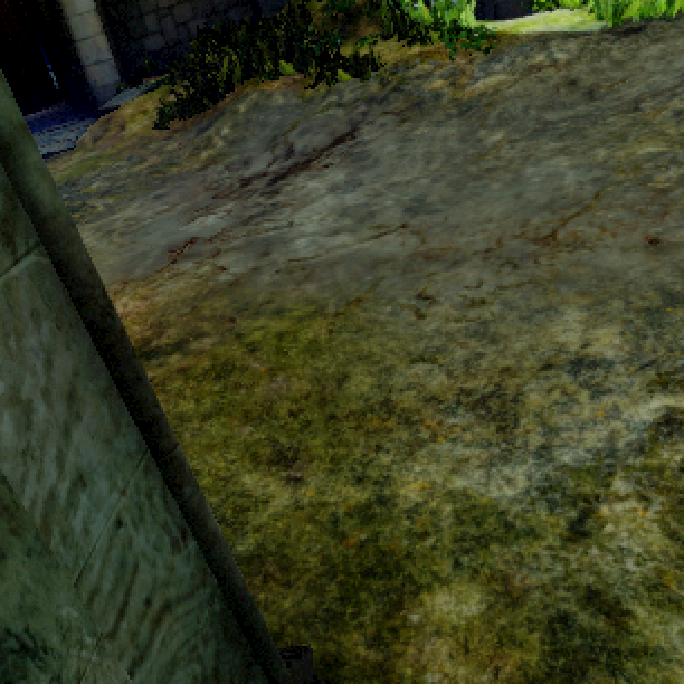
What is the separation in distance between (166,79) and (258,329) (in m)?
9.40

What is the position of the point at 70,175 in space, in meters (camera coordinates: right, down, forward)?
(-3.84, -2.26, 10.28)

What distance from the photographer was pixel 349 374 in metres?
3.66

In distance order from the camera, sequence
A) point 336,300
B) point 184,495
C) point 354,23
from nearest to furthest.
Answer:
point 184,495 < point 336,300 < point 354,23

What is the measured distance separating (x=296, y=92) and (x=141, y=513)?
8490 millimetres

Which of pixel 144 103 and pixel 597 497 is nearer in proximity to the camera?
pixel 597 497

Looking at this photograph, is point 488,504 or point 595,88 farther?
point 595,88

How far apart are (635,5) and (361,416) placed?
20.1 ft

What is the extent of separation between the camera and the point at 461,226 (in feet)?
16.1

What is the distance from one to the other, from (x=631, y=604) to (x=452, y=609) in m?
0.56

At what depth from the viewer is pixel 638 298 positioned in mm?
3693

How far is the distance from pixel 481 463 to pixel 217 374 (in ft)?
5.21

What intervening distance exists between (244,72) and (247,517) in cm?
848

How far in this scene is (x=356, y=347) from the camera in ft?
12.6

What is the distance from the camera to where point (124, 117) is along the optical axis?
1155 centimetres

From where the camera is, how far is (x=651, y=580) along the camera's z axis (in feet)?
7.50

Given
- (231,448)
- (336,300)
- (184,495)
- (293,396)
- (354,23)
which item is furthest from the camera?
(354,23)

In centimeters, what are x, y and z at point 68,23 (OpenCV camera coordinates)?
(-475, -533, 1296)

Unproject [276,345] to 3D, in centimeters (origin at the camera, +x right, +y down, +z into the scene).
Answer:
(-38, 4, 401)

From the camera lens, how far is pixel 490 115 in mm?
7005

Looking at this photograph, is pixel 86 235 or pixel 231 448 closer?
pixel 231 448

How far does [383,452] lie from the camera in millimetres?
3128

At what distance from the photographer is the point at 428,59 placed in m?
8.35
